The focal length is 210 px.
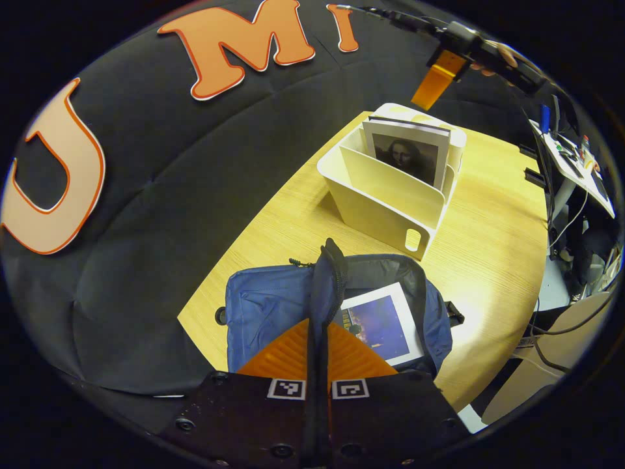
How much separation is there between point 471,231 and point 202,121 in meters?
0.639

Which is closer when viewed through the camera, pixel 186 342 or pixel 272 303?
pixel 272 303

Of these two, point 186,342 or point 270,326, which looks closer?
point 270,326

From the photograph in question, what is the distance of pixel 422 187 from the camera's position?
34.0 centimetres

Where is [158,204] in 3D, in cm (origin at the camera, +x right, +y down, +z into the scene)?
(-30.0, -6.9, 32.2)

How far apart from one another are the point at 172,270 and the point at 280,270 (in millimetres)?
297

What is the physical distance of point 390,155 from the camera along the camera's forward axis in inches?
14.39

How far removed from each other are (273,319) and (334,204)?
0.371 metres

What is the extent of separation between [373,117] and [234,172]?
1.119 feet

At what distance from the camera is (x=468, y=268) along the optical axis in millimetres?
352

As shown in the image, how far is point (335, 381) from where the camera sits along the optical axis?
0.066 meters

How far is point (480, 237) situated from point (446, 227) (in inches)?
3.71

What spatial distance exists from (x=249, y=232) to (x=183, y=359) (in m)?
0.513

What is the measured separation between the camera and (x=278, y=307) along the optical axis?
33.9cm

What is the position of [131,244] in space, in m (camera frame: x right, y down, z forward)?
(-0.361, 0.021, 0.298)

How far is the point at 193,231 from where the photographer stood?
1.431 feet

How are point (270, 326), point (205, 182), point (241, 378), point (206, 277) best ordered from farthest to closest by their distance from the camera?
point (206, 277) > point (205, 182) > point (270, 326) > point (241, 378)

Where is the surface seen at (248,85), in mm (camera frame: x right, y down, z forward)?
(-137, -369, 324)

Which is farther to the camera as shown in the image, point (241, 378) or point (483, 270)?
point (483, 270)

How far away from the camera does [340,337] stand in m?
0.110

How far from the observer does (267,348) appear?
9.6cm

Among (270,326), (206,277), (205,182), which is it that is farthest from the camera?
(206,277)

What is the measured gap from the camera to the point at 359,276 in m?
0.353
